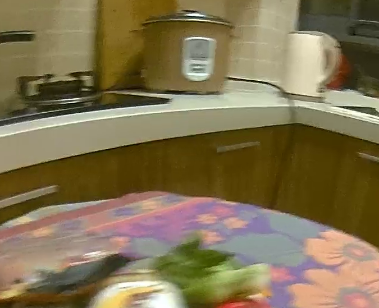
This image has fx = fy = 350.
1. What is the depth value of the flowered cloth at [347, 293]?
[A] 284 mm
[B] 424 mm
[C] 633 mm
[A] 284 mm
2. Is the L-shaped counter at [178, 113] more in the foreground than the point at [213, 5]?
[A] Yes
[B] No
[A] Yes
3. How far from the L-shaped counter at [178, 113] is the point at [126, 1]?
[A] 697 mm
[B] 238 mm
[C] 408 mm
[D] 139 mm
[A] 697 mm
